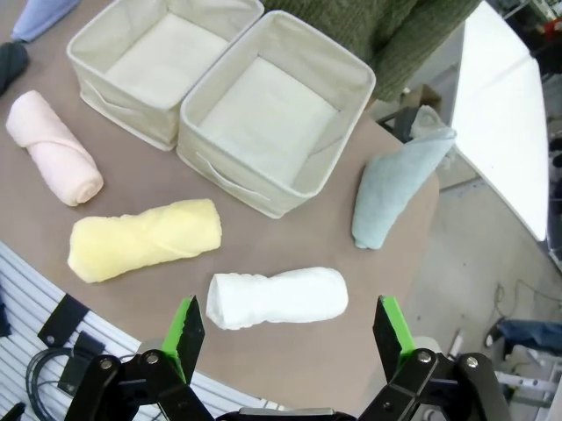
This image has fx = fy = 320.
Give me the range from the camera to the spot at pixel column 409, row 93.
From the viewpoint of this photo, the spot at pixel column 409, row 93 is 189.3cm away.
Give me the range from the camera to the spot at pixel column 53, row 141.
From the viewpoint of this photo, the spot at pixel column 53, row 141 is 37.7cm away.
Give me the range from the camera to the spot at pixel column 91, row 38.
From the viewpoint of this photo, the spot at pixel column 91, row 38 is 39.3cm away.
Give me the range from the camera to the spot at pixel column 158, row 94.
From the viewpoint of this photo, the spot at pixel column 158, row 94 is 51.6cm away.
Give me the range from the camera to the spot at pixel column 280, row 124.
From the viewpoint of this photo, the spot at pixel column 280, row 124 is 58.0cm away.
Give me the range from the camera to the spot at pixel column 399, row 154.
From the viewpoint of this photo, the spot at pixel column 399, row 154 is 52.5cm away.
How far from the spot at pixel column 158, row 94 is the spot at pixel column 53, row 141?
The vector from the spot at pixel column 53, row 141 to the spot at pixel column 158, row 94 has a length of 21.2cm.
